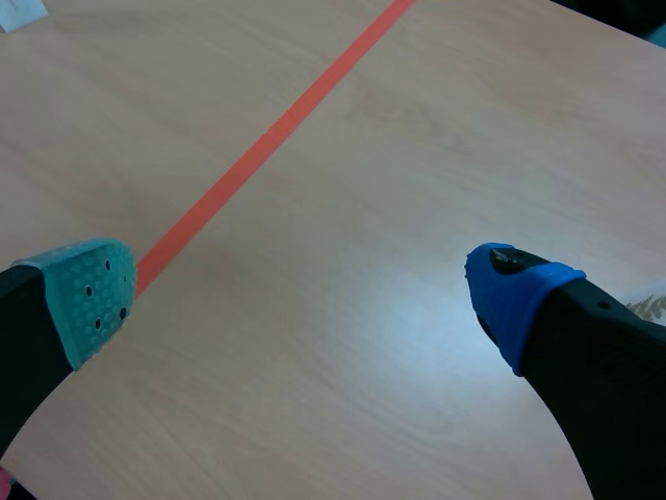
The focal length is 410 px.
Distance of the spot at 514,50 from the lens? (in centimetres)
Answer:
Approx. 46.3 centimetres
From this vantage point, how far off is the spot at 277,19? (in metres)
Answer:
Approx. 0.454 metres
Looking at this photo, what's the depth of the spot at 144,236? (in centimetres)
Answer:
Approx. 32.6 centimetres
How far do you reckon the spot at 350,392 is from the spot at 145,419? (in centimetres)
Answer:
Approx. 13.9 centimetres
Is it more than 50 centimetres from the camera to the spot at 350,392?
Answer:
No
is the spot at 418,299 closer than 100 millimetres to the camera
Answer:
No
